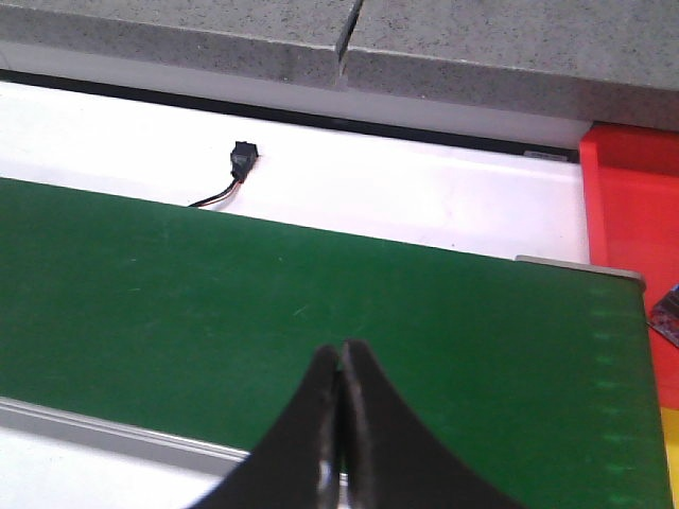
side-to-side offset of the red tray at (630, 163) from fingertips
To line the gripper up with the red tray at (630, 163), it needs to move 26 centimetres right.

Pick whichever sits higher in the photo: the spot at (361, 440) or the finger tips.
The finger tips are higher in the photo.

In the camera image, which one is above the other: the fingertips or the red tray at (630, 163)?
In the camera image, the red tray at (630, 163) is above the fingertips.

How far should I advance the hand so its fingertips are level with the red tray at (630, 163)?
Looking down the gripper's axis, the fingertips are behind the red tray at (630, 163) by 37 centimetres.

